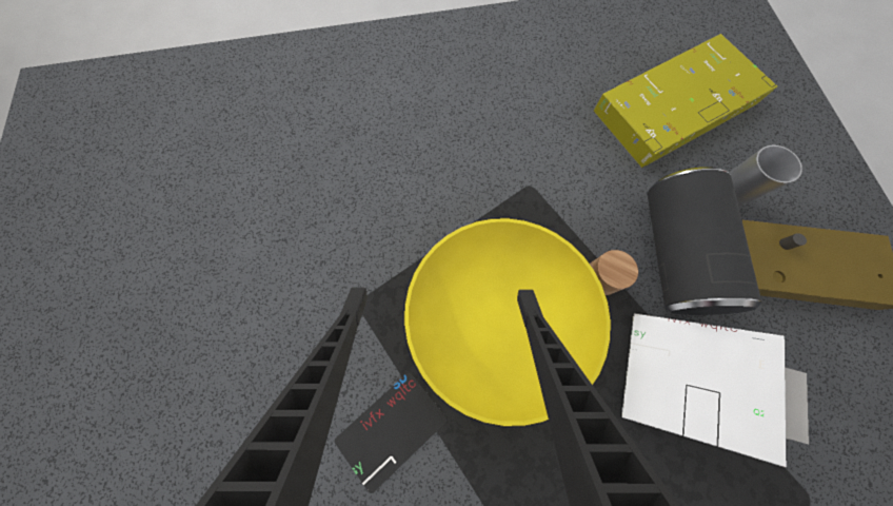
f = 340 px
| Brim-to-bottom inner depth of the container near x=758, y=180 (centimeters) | 6 cm |
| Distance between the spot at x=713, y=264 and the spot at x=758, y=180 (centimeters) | 10 cm |
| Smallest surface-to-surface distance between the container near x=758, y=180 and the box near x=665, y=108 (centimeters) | 5 cm |
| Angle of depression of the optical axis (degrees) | 73° |
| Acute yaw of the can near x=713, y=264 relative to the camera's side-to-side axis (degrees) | 88° |
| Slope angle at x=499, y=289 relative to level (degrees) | 0° |
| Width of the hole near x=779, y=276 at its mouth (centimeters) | 1 cm |
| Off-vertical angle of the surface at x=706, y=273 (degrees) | 56° |
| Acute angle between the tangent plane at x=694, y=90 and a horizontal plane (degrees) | 0° |
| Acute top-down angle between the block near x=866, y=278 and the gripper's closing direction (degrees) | 7° |
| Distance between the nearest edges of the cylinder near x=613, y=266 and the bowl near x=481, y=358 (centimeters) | 1 cm |
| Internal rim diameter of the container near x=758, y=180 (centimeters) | 4 cm |
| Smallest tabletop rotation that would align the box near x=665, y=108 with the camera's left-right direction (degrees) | 29° |
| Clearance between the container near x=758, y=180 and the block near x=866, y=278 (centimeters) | 2 cm |
